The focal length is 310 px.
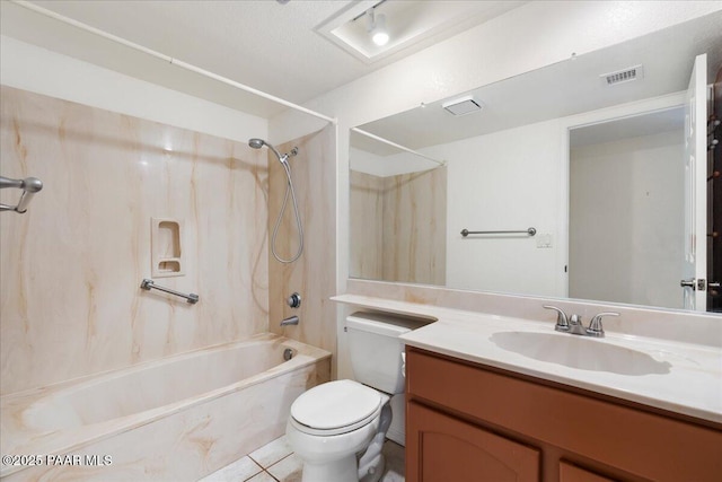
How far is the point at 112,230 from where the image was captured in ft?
6.14

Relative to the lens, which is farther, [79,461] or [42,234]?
[42,234]

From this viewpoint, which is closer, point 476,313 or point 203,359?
point 476,313

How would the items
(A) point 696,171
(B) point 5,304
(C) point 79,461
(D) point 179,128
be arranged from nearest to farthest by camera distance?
(A) point 696,171
(C) point 79,461
(B) point 5,304
(D) point 179,128

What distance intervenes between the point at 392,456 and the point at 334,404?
642 millimetres

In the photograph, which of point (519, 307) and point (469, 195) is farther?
point (469, 195)

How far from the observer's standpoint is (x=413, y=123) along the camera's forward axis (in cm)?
175

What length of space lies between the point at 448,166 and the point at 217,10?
4.35 feet

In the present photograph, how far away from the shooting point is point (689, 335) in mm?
1005

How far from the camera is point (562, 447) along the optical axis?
2.61 ft

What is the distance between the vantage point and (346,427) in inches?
49.6

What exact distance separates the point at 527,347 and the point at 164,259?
220 centimetres

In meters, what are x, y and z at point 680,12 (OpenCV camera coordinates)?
(1.08, -0.77, 1.04)

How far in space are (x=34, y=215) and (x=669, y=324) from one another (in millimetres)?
2891

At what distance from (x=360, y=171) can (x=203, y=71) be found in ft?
3.28

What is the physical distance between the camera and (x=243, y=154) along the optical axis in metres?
2.48

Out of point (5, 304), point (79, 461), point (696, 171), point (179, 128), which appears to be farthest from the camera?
point (179, 128)

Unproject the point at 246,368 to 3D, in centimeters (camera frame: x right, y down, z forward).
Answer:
(-87, 96, 232)

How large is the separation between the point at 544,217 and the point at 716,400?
0.82 metres

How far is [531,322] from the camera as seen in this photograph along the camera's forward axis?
1.29 m

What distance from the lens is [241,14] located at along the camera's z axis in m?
1.41

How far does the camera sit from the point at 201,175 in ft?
7.38

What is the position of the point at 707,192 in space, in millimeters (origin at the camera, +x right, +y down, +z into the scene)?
(1150, -161, 1017)
